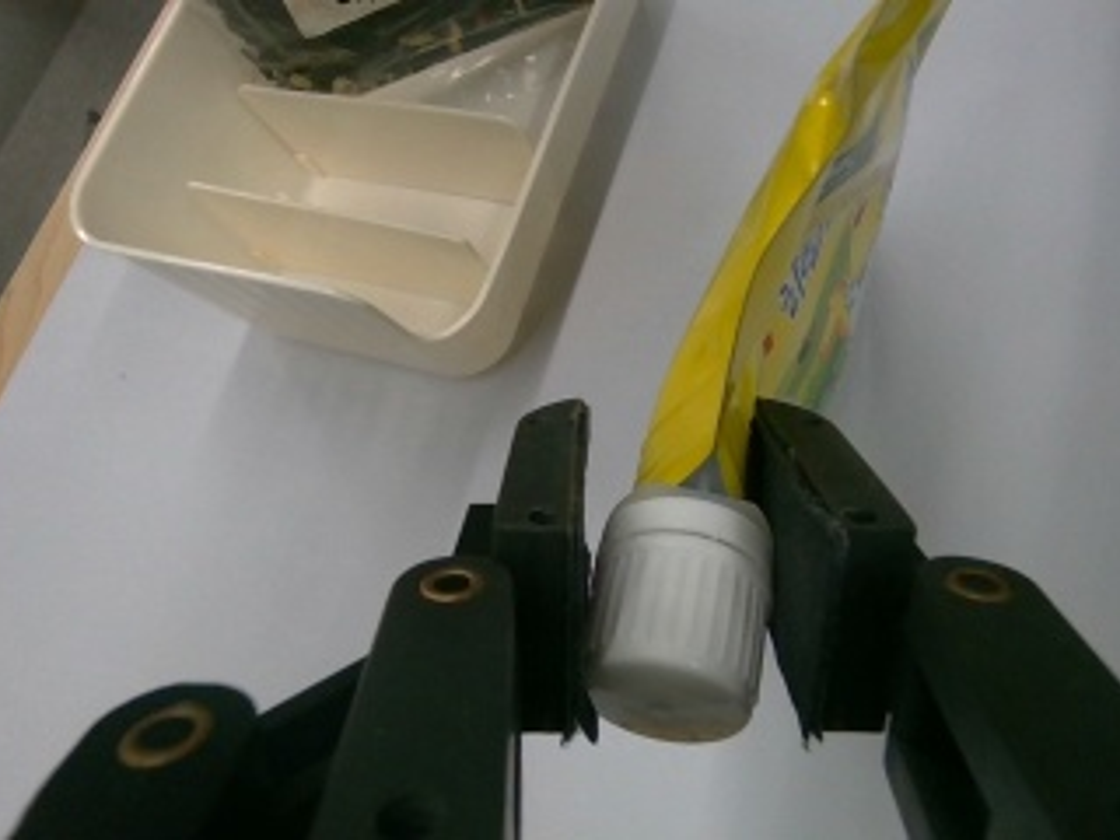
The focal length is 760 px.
Prompt: With respect to the camera, is the small box at 295,166 moved farther or closer when it's brought to the white screw cap at 684,586?
Response: closer

Prompt: If the robot picked up the white screw cap at 684,586, which horizontal direction would it need to carry it to reach the small box at 295,166?
Response: left

Prompt: Would a finger opening of 30 mm be wide enough for the white screw cap at 684,586? True or false?
Response: true

Prompt: Vertically in the image, from the small box at 295,166 to the white screw cap at 684,586: up or down?
Response: down

